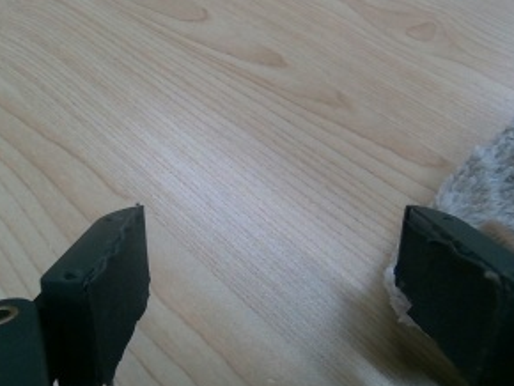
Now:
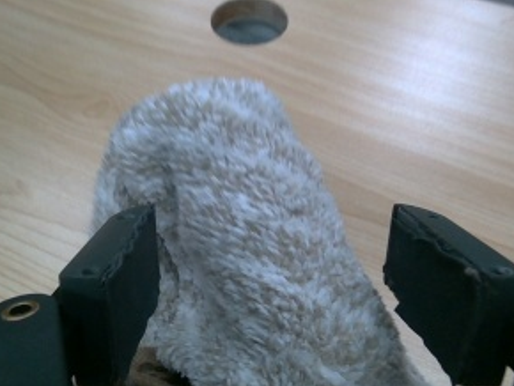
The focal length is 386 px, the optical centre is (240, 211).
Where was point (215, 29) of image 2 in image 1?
out of view
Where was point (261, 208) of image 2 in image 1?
out of view
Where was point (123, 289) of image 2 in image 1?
on the gripper
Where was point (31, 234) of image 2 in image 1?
[358, 153]
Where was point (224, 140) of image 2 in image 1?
out of view
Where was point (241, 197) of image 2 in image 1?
out of view
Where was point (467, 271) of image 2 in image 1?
on the gripper
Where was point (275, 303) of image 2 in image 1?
out of view
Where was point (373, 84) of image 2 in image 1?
out of view
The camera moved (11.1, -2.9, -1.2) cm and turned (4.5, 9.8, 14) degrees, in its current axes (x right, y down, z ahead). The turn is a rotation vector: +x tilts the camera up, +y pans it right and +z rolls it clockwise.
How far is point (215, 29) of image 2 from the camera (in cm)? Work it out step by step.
Same point in image 1: out of view, so can't triangulate
Estimated depth ≈ 24.2 cm
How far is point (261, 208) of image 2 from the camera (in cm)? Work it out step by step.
Same point in image 1: out of view, so can't triangulate
Estimated depth ≈ 8.6 cm
